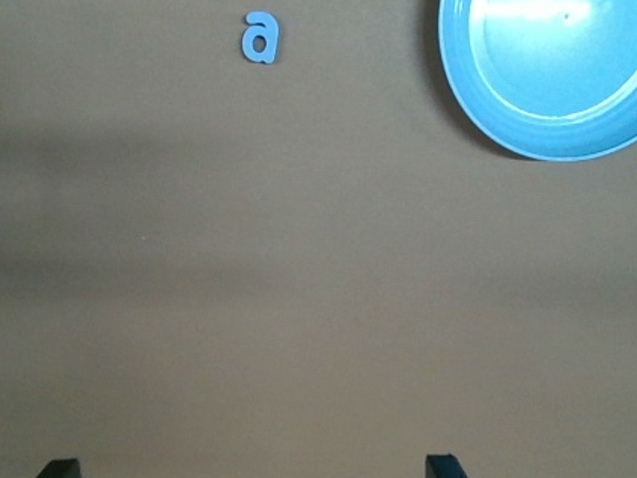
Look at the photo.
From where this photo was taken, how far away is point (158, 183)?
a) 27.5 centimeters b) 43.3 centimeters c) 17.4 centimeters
b
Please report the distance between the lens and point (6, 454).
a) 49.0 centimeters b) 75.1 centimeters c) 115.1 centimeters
a
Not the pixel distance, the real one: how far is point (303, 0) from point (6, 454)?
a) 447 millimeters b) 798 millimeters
a
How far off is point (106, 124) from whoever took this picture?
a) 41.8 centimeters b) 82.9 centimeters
a
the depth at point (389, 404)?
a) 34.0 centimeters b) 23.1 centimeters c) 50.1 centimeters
c
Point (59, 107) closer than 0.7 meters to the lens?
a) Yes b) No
a
